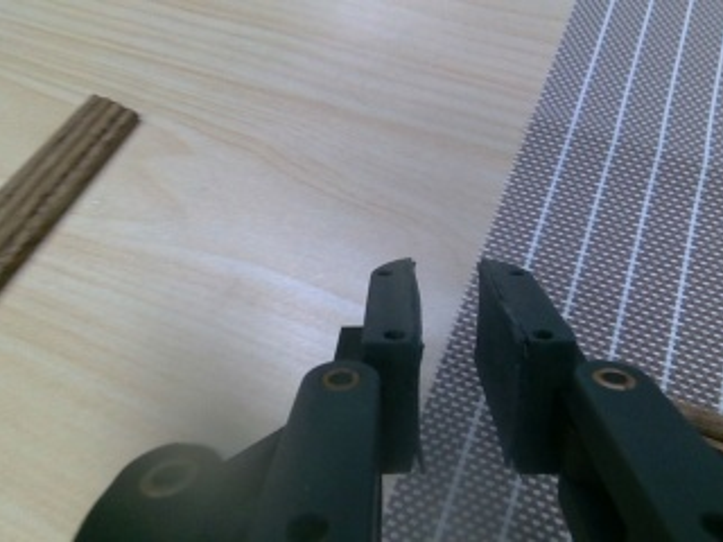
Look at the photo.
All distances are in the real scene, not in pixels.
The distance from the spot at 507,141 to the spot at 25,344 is 14.6 centimeters.
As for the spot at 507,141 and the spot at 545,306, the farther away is the spot at 507,141.
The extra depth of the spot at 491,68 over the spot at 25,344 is 2.2 centimeters.
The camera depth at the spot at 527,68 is 15.7 centimeters.
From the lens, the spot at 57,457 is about 12.3 centimeters away.
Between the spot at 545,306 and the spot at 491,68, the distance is 11.0 centimeters.
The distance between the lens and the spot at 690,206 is 12.6 centimeters.
